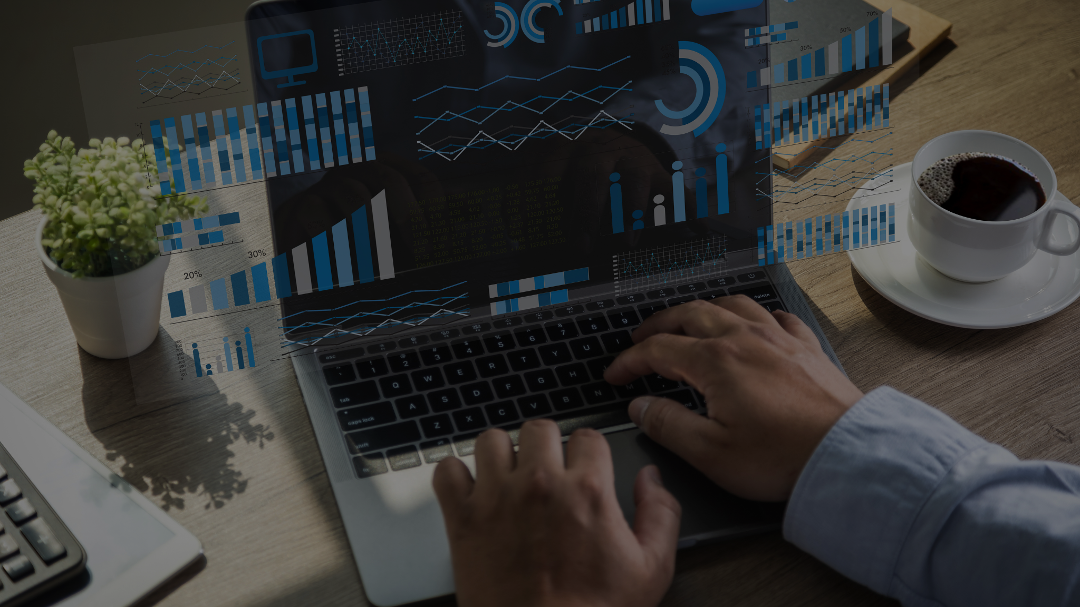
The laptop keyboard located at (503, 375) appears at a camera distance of 654 mm.
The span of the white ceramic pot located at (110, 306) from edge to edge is 80 mm.
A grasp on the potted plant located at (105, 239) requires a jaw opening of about 100 mm.
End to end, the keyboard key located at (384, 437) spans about 42 mm.
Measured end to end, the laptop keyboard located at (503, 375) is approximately 276 mm.
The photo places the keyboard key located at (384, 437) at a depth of 626 mm.
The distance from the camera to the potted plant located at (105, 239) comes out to 617 mm.
